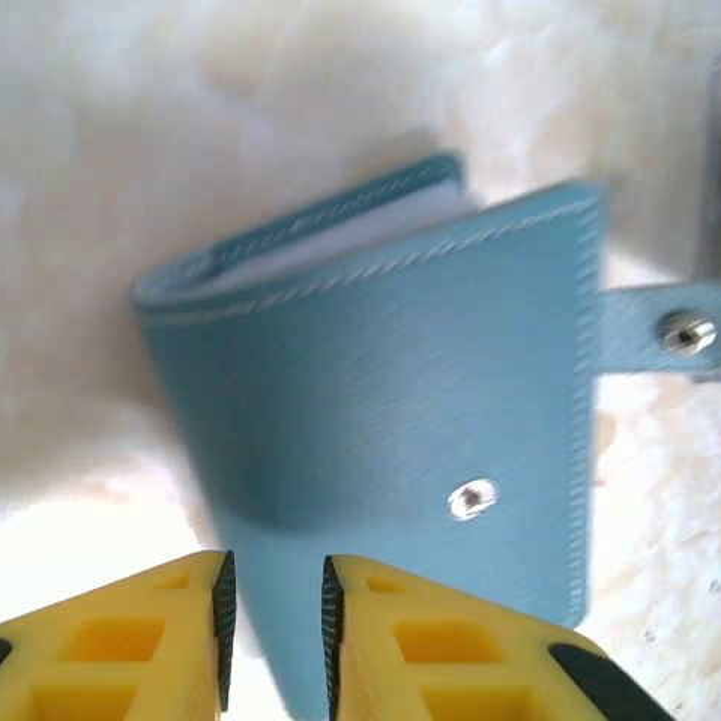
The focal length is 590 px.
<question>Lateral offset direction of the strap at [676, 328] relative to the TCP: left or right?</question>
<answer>right</answer>
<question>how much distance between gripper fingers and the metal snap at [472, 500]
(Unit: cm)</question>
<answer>3.8 centimetres</answer>
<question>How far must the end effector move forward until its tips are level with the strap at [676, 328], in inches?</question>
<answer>1.9 inches</answer>
